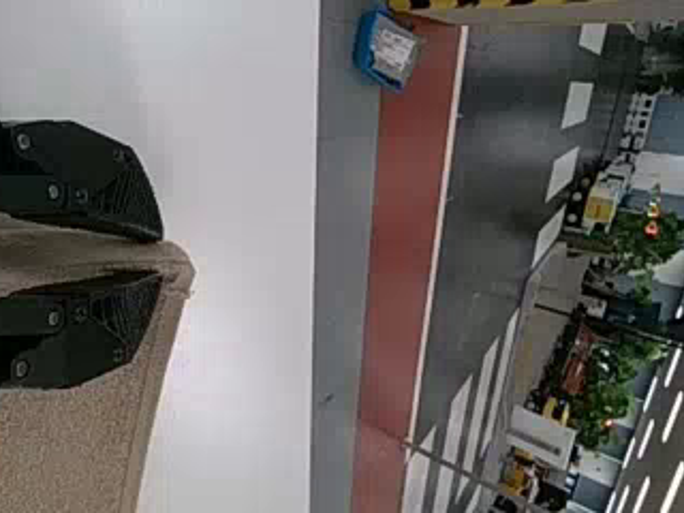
[request] At what distance from the camera does the cloth at (x=26, y=449) appear, in m?
[reply] About 0.20 meters
[request] At what distance from the camera does the spot at (x=674, y=144) appear, in m?
[reply] About 12.11 meters
[request] At what distance from the camera does the spot at (x=499, y=204) appear, in m?
[reply] About 4.14 meters
[request] At what distance from the camera does the spot at (x=236, y=422) appear, in m?
[reply] About 0.35 meters
